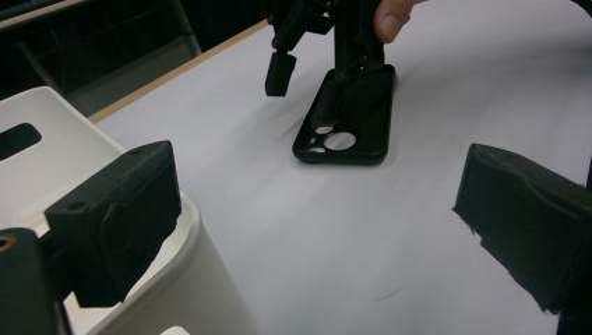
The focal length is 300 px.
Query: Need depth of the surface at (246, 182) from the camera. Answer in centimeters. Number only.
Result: 26.1
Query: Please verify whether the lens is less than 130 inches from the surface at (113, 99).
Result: Yes
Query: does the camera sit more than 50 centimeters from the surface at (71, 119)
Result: No
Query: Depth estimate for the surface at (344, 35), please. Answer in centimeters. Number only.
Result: 22.0
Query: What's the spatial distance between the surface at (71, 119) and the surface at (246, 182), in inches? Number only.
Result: 5.9
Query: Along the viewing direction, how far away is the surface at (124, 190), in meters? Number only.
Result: 0.070
